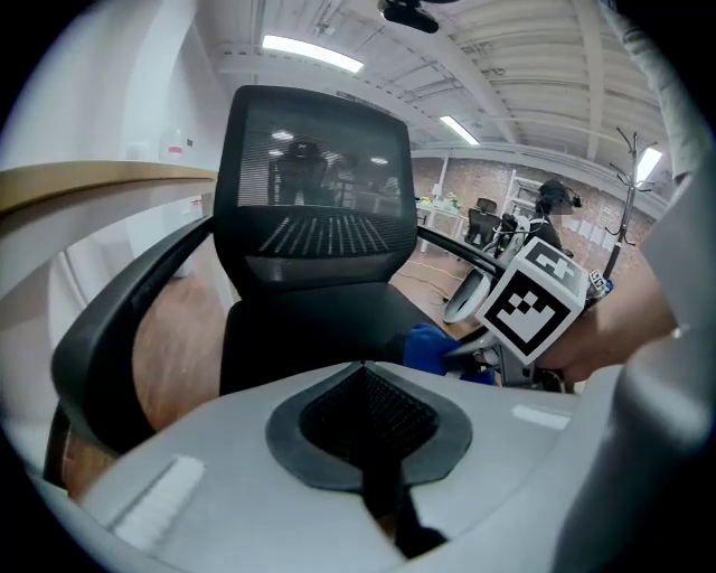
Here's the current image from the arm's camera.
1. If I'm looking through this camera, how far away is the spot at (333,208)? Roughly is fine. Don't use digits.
thirty-seven centimetres
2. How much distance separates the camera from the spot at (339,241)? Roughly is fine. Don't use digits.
forty-one centimetres
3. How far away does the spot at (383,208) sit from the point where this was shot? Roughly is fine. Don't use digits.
forty-two centimetres
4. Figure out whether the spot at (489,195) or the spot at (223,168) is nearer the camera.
the spot at (223,168)
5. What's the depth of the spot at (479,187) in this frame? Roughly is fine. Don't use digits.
three hundred forty-nine centimetres
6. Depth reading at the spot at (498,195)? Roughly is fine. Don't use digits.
three hundred sixteen centimetres
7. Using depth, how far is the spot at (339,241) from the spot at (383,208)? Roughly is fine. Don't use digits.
fourteen centimetres
